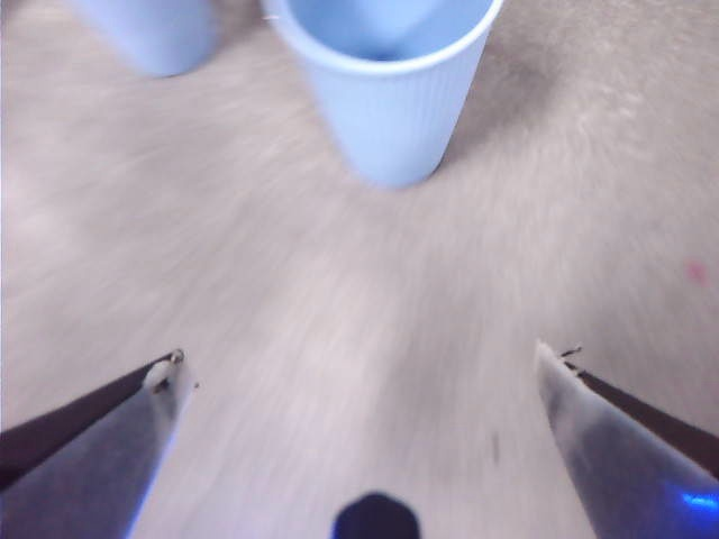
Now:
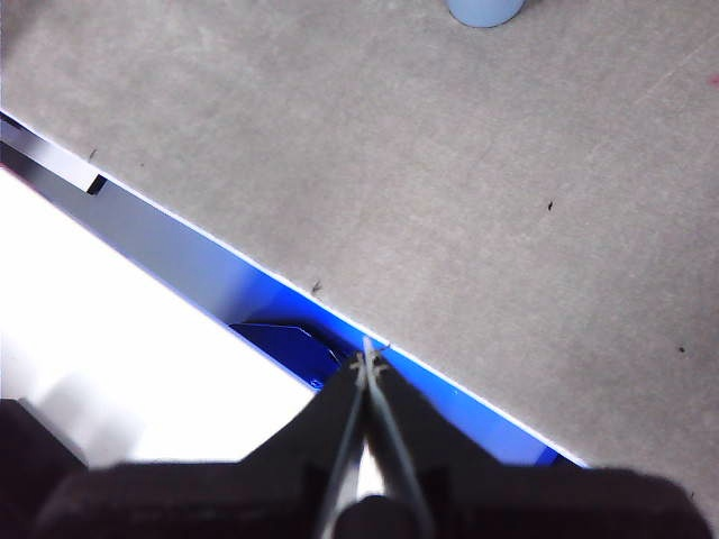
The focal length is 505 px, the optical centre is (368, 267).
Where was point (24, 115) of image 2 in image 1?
out of view
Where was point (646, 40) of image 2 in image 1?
[603, 212]
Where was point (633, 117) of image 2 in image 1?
[597, 319]
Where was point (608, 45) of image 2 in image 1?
[555, 217]
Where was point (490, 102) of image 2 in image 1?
[407, 290]
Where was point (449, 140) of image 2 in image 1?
[353, 346]
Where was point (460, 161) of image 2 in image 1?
[368, 377]
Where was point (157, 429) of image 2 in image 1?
out of view
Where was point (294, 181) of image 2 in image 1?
hidden
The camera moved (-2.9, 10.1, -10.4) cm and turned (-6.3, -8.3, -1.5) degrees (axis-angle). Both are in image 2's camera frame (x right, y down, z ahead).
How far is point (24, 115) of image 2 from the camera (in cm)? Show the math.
Match in image 1: out of view, so can't triangulate
Estimated depth ≈ 43.5 cm
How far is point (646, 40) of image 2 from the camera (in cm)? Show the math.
Match in image 1: (603, 212)
Lens distortion: small
With the camera's turn undone = (603, 212) rotated by (6.3, 8.3, 1.5) degrees = (707, 155)
Parallax in y = 155 - 40 = 115 px
Pixels from centre = 155 - 267 = -112 px
Depth = (focal length · move down - pixels from centre · move ahead) / parallax = (505 · 10.1 - (-112) · (-10.4)) / 115 = (5100.5 - 1164.8) / 115 = 3935.7 / 115 = 34.2 cm
